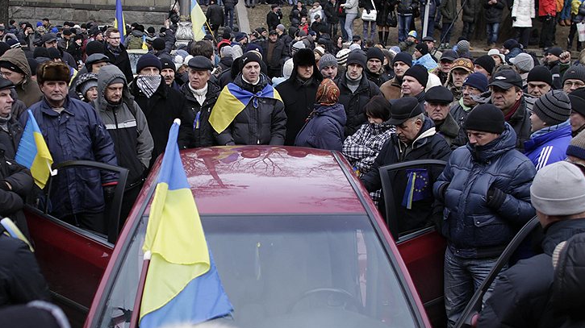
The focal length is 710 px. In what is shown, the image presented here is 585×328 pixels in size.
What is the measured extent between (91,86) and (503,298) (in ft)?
15.8

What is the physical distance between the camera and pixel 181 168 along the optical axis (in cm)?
338

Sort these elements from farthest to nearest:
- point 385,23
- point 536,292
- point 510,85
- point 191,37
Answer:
1. point 385,23
2. point 191,37
3. point 510,85
4. point 536,292

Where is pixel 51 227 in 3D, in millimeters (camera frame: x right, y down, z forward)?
(-1630, 431, 4753)

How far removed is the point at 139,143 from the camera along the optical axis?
6.70 m

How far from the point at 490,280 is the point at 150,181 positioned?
2.03 metres

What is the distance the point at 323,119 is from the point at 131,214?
2.97 m

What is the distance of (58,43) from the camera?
14.4m

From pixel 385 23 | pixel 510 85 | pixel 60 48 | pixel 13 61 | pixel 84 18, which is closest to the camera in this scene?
pixel 510 85

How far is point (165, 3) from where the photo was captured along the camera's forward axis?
2935 centimetres

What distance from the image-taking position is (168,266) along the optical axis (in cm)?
313

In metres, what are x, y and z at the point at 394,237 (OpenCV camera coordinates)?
(0.67, 0.48, 4.65)

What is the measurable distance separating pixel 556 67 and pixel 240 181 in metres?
9.64

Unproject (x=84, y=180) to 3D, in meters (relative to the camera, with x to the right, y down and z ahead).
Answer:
(-1.66, 0.14, 5.63)

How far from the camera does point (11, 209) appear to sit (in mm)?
4332

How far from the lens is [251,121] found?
676cm

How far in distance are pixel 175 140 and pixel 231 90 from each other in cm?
333

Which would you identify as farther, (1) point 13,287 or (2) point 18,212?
(2) point 18,212

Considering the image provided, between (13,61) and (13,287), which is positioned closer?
(13,287)

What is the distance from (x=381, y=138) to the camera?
5996 millimetres

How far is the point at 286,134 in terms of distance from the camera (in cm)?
739

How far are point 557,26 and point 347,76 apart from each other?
1826 cm

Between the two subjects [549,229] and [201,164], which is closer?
[549,229]
